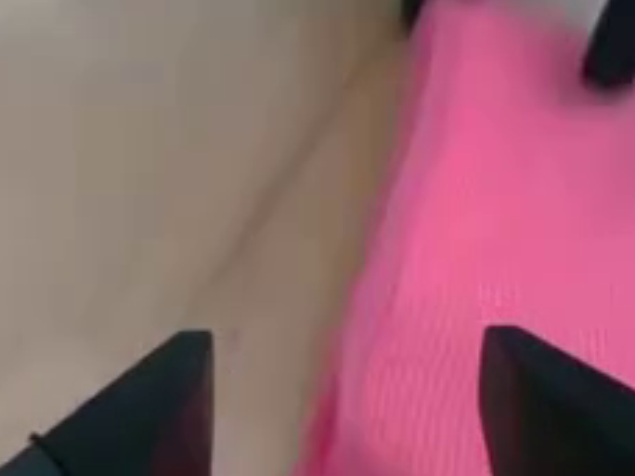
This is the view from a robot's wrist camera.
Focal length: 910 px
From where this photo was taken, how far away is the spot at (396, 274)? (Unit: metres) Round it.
0.16 m.
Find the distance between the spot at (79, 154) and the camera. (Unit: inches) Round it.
7 in.
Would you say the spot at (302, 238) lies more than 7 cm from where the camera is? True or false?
True.
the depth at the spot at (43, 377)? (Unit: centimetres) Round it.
14 cm.
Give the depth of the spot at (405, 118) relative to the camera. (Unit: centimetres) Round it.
18 cm.
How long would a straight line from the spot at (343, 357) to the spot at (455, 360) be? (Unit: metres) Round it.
0.02 m.
